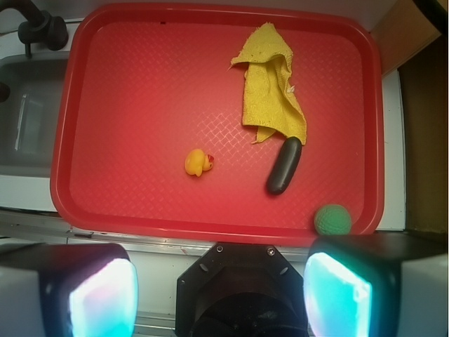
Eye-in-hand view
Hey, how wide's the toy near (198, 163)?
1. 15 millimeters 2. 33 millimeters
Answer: 2
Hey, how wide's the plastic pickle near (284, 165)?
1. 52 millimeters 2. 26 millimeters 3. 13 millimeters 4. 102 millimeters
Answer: 2
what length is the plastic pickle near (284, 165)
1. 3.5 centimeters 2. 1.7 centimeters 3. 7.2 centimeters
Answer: 3
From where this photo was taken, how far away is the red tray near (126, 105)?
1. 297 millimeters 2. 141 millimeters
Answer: 1
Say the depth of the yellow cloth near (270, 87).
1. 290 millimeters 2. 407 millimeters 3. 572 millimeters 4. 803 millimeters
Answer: 1
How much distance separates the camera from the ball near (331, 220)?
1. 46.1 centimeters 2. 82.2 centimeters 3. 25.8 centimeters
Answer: 3
